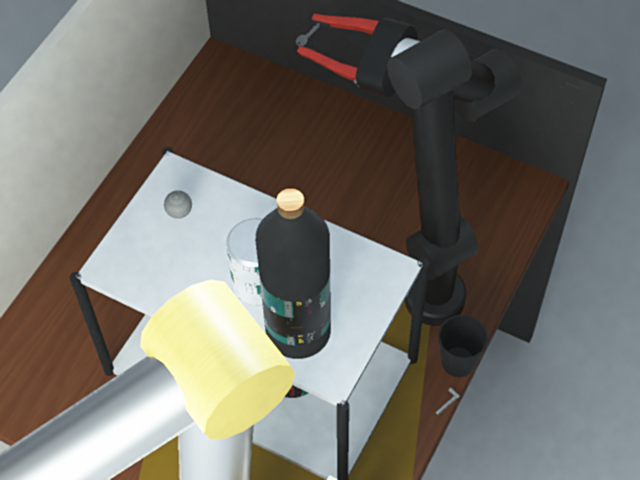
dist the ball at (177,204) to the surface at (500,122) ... 0.65 m
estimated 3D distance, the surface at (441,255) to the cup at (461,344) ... 0.20 m
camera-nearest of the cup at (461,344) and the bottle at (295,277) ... the bottle
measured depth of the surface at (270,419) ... 1.88 m
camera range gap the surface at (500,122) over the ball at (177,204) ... 0.38 m
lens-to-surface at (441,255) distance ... 1.81 m
